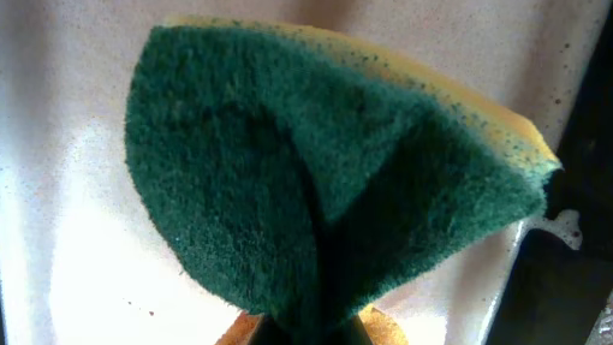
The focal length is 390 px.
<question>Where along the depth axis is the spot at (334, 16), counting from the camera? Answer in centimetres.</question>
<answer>Approximately 10.9 centimetres</answer>
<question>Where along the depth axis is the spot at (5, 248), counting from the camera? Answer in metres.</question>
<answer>Approximately 0.131 metres</answer>
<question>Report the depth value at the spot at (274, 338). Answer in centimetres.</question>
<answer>Approximately 6.8 centimetres</answer>
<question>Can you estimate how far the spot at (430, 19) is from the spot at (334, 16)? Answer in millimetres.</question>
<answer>Approximately 27 millimetres</answer>
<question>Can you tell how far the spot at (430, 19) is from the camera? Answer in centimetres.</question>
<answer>Approximately 10.9 centimetres</answer>
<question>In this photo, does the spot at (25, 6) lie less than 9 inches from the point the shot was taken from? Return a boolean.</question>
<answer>True</answer>
